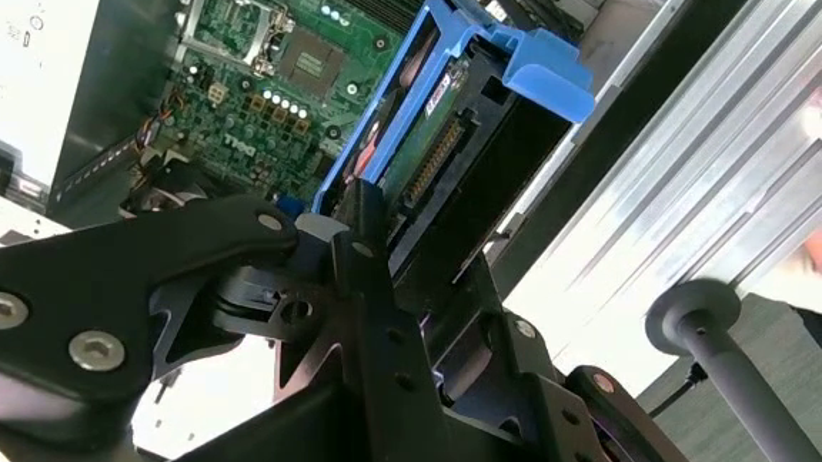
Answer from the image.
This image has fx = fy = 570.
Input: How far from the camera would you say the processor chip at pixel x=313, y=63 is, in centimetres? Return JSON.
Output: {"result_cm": 41.3}
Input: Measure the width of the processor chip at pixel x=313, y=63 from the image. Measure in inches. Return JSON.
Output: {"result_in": 1.6}
